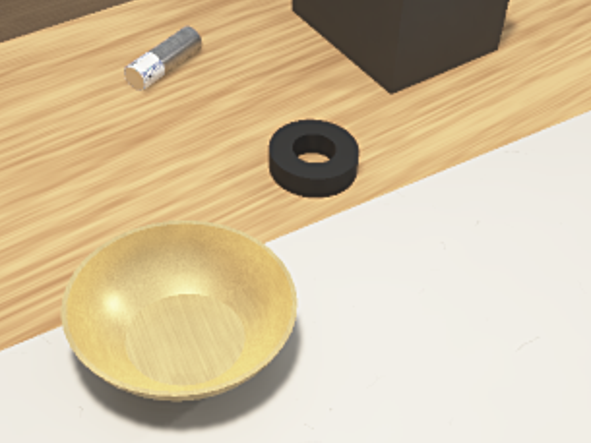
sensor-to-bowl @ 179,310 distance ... 59.0 cm
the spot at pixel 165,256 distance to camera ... 59.9 cm
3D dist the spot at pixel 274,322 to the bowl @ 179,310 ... 6.4 cm
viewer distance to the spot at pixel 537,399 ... 55.2 cm
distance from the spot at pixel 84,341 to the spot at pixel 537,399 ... 27.3 cm
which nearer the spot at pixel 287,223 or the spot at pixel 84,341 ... the spot at pixel 84,341
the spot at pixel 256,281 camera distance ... 58.8 cm
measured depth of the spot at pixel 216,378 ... 55.3 cm
